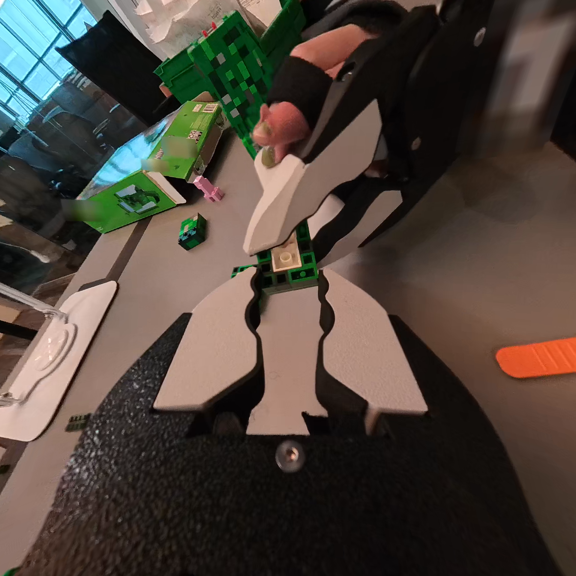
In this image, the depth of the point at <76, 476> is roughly 0.049 m.
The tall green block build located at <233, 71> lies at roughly 0.278 m from the camera.
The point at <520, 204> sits 0.167 m from the camera.
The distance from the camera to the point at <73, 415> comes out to 0.272 m.
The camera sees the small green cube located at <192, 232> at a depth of 0.331 m.
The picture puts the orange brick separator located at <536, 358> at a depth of 0.121 m.
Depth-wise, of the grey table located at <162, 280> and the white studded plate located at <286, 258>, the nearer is the white studded plate.
